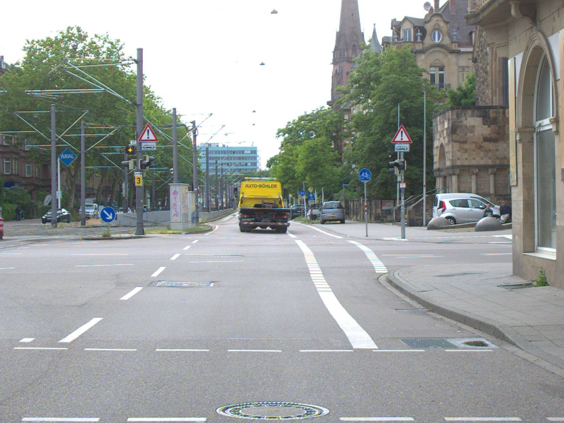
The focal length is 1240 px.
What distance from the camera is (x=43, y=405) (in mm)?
8759

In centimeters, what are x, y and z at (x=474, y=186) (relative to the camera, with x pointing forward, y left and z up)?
(7242, -1120, 143)

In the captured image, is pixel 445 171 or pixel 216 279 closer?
pixel 216 279

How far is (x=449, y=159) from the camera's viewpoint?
77.1 m

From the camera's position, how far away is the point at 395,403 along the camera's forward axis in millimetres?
9060

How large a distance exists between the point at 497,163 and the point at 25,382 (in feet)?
210

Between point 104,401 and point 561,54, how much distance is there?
1186 centimetres

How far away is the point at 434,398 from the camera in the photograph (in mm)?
9311

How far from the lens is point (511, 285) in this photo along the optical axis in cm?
2045

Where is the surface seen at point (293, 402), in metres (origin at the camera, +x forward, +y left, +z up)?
(9.14, -0.09, -1.40)

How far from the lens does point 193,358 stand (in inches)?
461

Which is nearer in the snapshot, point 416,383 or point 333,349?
point 416,383

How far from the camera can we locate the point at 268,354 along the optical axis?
39.7 ft

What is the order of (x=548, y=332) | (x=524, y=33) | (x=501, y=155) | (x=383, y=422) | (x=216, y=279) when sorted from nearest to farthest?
(x=383, y=422) < (x=548, y=332) < (x=524, y=33) < (x=216, y=279) < (x=501, y=155)

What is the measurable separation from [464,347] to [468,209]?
51.7 metres

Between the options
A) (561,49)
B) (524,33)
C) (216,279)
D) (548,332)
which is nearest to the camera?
(548,332)

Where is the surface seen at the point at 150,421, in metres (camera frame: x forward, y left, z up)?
(8.24, 0.87, -1.39)

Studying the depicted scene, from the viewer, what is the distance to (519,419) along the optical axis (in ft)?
27.8

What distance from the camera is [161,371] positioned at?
1065 centimetres

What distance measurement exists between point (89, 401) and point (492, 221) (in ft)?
156

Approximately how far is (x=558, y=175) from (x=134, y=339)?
10073mm

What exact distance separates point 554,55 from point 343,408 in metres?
12.8

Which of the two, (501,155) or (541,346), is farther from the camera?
(501,155)
